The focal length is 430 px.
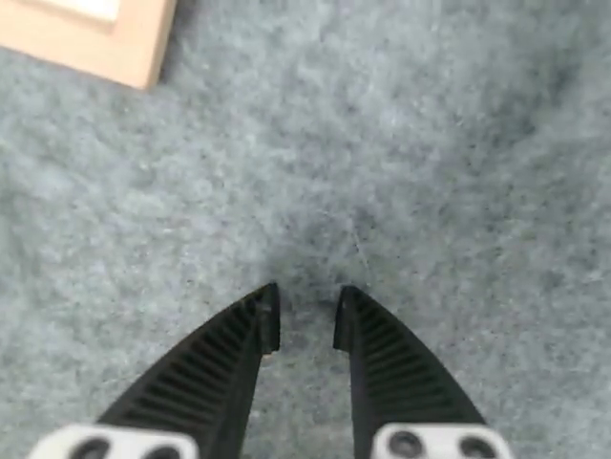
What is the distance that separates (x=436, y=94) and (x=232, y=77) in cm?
5.1

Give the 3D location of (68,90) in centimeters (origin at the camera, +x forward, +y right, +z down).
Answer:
(10.4, -5.9, -3.4)

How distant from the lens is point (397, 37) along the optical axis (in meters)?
0.106

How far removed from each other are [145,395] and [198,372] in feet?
0.036

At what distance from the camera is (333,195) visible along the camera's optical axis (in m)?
0.114

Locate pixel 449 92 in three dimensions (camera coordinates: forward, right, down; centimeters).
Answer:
(10.9, 3.4, -3.5)

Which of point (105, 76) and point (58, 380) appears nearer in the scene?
point (105, 76)

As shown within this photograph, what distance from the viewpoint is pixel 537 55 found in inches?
4.25

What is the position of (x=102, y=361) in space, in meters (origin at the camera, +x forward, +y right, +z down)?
(0.122, -0.060, 0.037)

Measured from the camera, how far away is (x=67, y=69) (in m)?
0.103

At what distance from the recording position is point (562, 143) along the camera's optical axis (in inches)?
4.47

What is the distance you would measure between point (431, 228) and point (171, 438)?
80 mm

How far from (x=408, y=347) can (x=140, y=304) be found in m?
0.072

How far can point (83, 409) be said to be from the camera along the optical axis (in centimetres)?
12.5

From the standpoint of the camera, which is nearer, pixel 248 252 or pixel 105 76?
pixel 105 76

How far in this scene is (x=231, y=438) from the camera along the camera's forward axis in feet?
0.281

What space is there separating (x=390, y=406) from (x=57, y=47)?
10.3cm

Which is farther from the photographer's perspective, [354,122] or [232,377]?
[354,122]

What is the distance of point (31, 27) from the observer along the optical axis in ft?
0.302

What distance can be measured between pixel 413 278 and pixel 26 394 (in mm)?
115

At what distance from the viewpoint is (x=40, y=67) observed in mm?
102
